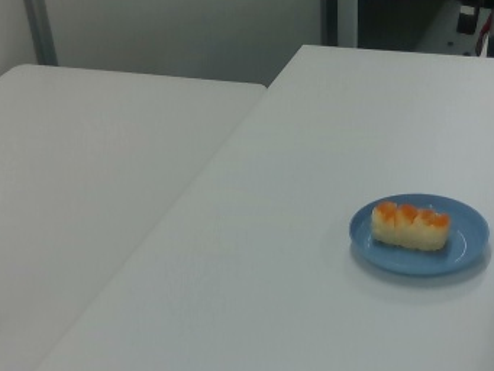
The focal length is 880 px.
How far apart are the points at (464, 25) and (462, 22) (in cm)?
0.5
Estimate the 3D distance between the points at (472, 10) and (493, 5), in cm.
10.4
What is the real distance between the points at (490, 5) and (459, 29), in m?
0.099
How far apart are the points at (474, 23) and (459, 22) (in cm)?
1.7
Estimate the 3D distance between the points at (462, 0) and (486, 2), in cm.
12.4
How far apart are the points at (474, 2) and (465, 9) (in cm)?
2.8
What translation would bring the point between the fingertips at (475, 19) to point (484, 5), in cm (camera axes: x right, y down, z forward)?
1.9, -2.7, 2.9
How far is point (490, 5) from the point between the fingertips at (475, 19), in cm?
4.4
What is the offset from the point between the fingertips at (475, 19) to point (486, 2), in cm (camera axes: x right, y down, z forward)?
2.0, -3.0, 2.6
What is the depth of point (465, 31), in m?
1.053
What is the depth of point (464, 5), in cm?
103.4
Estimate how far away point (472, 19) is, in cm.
104.7
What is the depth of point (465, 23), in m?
1.049
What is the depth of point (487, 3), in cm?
112.2
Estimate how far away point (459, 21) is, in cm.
104.8
